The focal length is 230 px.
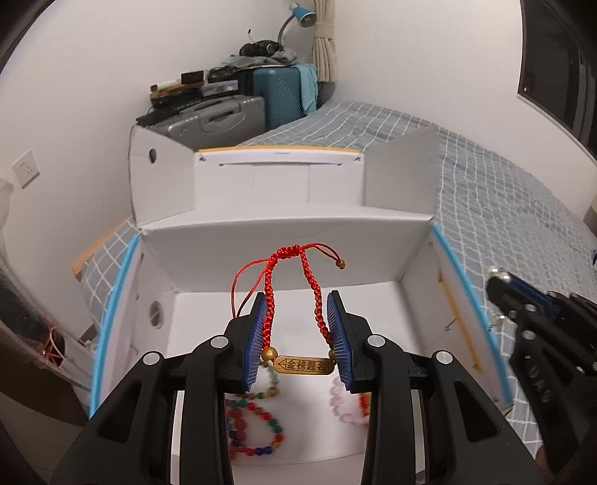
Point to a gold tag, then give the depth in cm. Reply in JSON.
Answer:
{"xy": [303, 365], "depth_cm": 9.9}

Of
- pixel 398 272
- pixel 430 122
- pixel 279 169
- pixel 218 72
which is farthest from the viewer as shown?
pixel 430 122

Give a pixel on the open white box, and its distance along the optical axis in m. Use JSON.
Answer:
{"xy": [283, 229], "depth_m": 0.228}

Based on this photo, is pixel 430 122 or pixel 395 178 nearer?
pixel 395 178

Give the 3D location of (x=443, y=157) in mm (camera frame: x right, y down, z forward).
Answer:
(578, -345, 725)

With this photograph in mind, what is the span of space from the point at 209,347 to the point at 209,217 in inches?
6.75

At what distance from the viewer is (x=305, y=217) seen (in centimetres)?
22.3

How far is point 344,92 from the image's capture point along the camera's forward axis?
1033mm

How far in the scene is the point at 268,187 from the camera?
0.430 metres

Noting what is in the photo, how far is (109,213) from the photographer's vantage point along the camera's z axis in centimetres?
63.8

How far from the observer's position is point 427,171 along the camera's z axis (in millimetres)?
244

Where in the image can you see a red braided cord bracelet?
(315, 295)

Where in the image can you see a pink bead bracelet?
[345, 403]

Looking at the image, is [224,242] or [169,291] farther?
[169,291]

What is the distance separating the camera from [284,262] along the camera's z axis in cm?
26.2

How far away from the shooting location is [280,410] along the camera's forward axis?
0.197m

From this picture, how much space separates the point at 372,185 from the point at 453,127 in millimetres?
892

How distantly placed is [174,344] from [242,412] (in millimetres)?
119

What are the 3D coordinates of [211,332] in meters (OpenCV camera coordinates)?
(-0.106, 0.108, 0.254)

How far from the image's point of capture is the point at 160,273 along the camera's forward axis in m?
0.246

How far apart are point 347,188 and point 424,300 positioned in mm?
275
